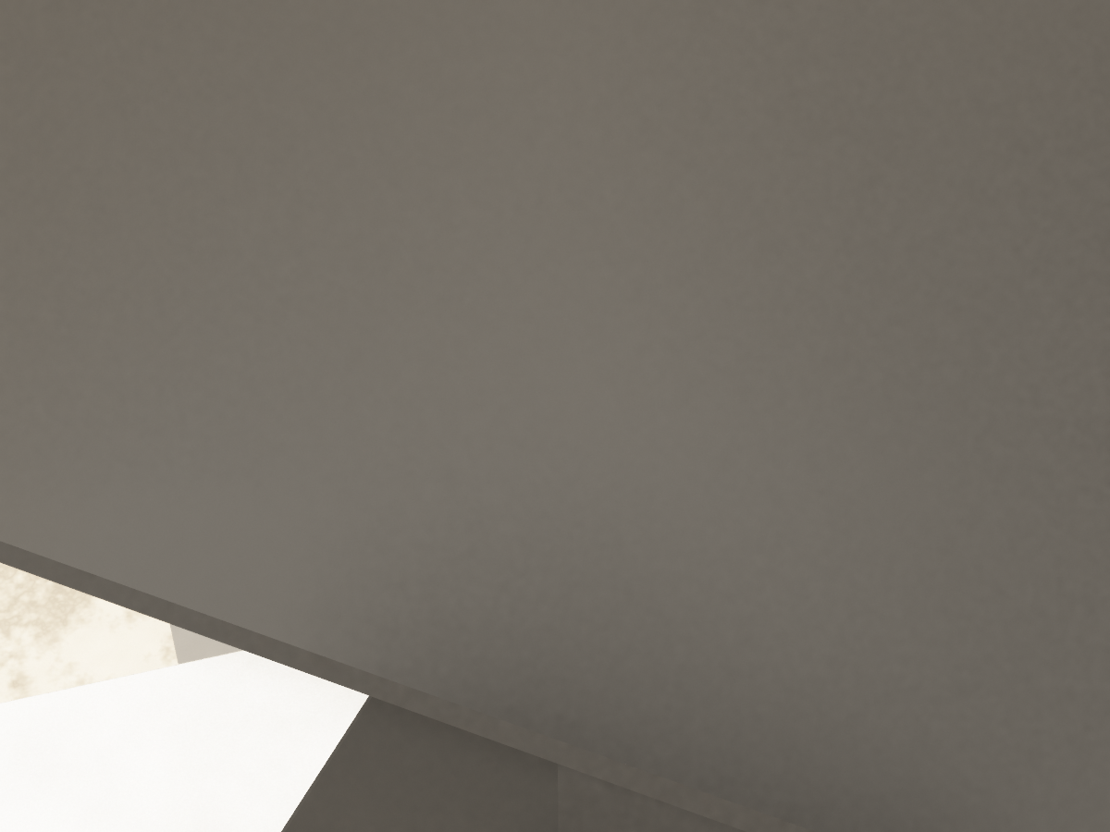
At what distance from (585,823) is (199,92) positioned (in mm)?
243

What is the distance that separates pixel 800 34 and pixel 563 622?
18.4cm

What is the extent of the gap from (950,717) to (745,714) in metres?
0.053

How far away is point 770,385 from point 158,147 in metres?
0.144

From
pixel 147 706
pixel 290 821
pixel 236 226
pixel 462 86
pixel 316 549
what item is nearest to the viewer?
pixel 462 86

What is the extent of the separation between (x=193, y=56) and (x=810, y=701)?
0.662ft

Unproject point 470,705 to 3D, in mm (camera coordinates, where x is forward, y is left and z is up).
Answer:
(523, 22, -76)

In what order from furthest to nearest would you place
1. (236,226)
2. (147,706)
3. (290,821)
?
1. (147,706)
2. (290,821)
3. (236,226)

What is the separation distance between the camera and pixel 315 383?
463 millimetres

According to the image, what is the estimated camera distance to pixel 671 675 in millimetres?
479

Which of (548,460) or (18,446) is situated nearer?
(548,460)

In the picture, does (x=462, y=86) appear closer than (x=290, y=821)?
Yes

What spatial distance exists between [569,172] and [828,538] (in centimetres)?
10.0

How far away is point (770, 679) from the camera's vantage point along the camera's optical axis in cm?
46.4

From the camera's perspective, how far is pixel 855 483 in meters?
0.411

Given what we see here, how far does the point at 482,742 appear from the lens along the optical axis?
613mm

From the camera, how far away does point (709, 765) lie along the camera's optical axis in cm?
49.6

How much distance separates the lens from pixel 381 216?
41.9 cm

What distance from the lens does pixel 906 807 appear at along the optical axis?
47.4cm

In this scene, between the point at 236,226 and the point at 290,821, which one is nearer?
the point at 236,226

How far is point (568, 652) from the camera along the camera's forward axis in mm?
490

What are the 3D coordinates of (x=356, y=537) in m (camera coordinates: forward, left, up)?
(0.496, 0.050, -0.030)

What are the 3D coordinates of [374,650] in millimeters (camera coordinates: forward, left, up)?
(525, 48, -62)
